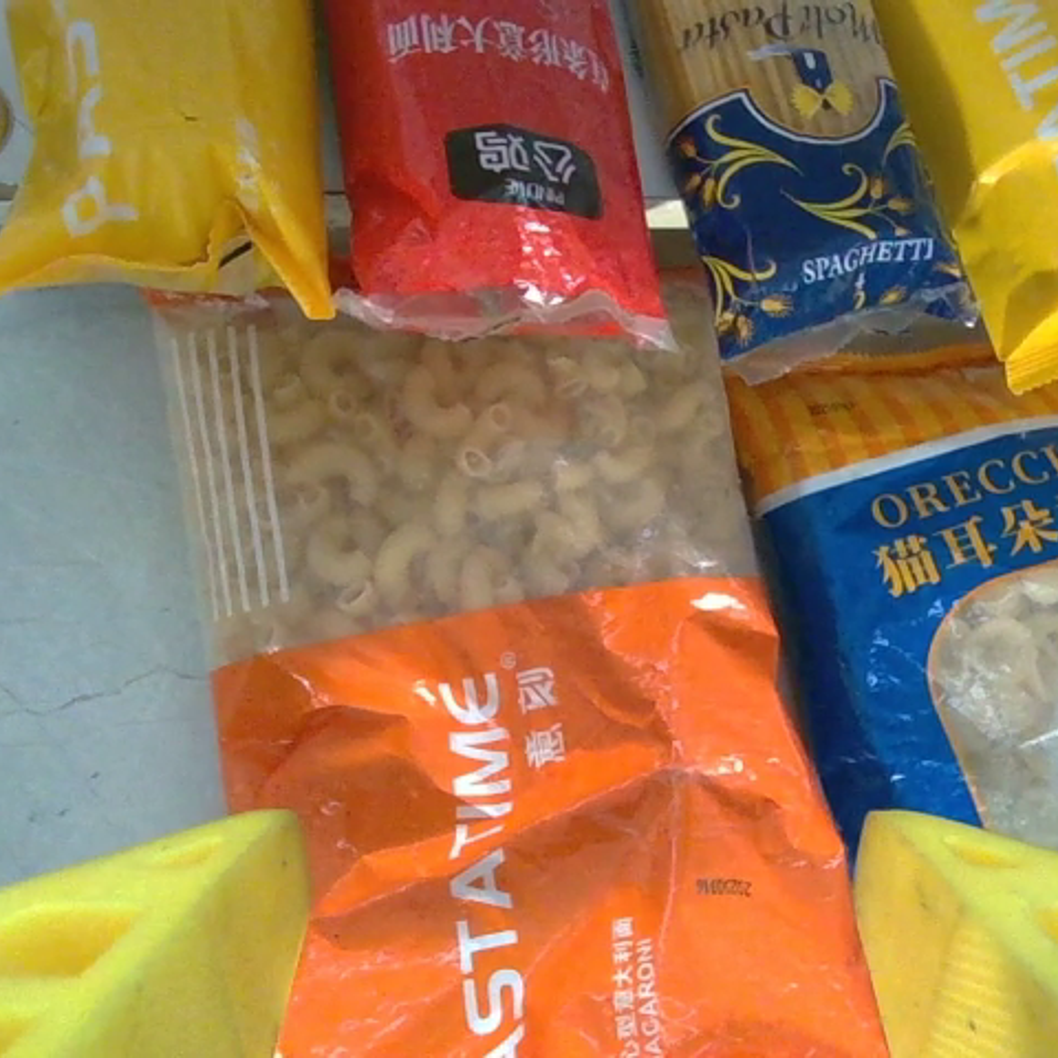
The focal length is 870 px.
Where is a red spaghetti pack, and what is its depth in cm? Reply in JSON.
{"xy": [492, 186], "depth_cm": 19.9}
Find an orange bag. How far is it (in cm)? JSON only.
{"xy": [497, 673], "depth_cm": 22.9}
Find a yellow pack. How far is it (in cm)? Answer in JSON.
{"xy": [175, 111], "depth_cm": 17.8}
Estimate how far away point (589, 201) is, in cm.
21.1
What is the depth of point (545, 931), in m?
0.232
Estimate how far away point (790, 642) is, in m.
0.292
